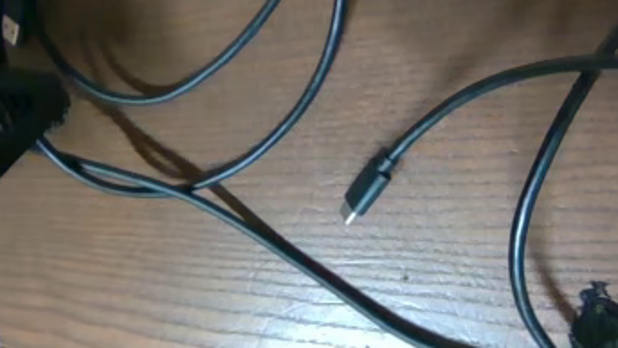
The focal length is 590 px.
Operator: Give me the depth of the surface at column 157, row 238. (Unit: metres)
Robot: Depth: 0.264 m.
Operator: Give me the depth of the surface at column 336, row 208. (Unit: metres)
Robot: Depth: 0.238 m.
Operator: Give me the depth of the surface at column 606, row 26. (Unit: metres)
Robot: Depth: 0.206 m.
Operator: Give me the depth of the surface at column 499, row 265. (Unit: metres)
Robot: Depth: 0.220 m.
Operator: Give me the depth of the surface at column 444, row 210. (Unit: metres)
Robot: Depth: 0.225 m.
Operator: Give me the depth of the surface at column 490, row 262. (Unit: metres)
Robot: Depth: 0.221 m.
